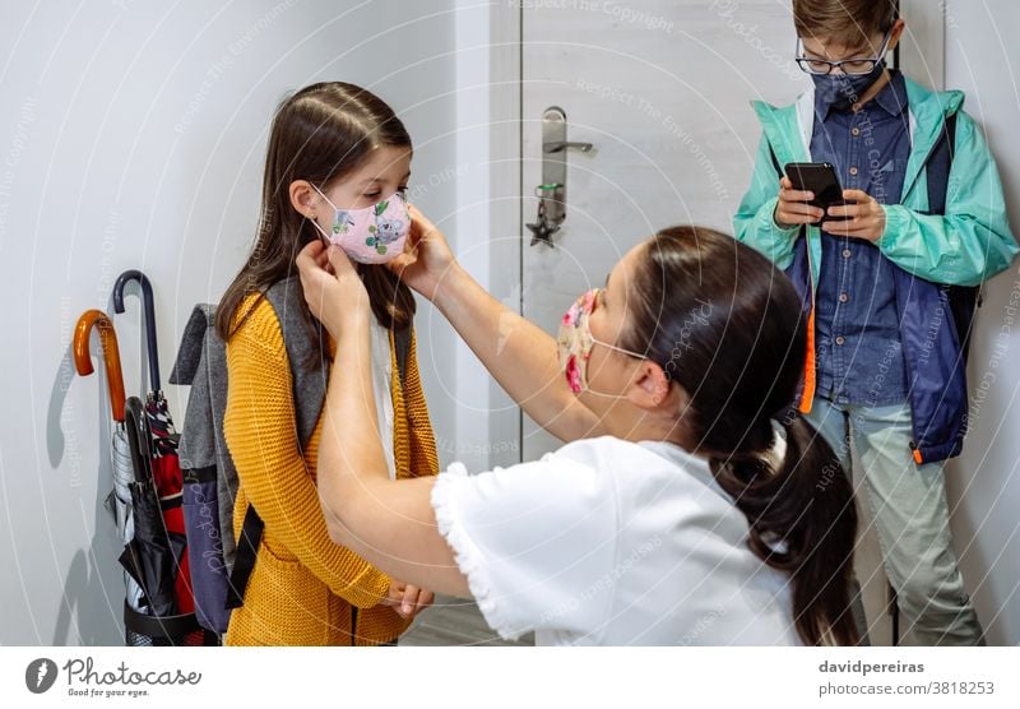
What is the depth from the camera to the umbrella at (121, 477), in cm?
122.3
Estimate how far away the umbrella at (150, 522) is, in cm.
122.4
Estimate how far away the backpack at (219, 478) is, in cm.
106.3
